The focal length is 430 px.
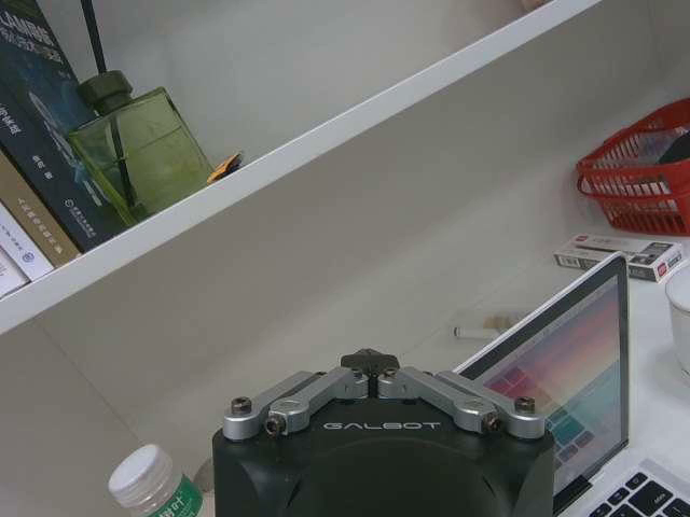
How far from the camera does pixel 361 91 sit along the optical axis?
0.539m

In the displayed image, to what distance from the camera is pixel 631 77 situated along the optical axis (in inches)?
26.65

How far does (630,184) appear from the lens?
1.858 ft

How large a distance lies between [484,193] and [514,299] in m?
0.163

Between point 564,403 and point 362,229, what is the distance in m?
0.350

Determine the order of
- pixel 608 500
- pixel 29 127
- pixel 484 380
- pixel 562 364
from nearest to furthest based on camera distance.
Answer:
pixel 484 380 → pixel 562 364 → pixel 29 127 → pixel 608 500

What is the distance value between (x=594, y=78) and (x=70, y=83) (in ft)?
2.318

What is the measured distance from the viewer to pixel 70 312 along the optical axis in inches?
18.75

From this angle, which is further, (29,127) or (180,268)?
(180,268)

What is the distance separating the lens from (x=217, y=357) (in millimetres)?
540

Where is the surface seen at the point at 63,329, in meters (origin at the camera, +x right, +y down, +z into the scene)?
(-0.324, 0.074, 0.477)

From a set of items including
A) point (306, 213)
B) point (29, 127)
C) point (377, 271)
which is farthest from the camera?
point (377, 271)

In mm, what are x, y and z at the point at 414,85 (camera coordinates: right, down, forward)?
(49, -131, 311)

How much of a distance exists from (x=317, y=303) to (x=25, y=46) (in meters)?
0.396

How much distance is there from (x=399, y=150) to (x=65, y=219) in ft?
1.309

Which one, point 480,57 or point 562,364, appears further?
point 480,57

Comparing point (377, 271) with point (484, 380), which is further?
point (377, 271)

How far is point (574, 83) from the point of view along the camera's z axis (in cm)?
64.2

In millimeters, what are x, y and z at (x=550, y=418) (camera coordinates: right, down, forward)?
(129, 99, 270)

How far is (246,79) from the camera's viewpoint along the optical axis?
493 mm

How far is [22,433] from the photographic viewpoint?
35.3cm

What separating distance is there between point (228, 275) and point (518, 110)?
1.548 feet

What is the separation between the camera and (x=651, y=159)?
67.3cm
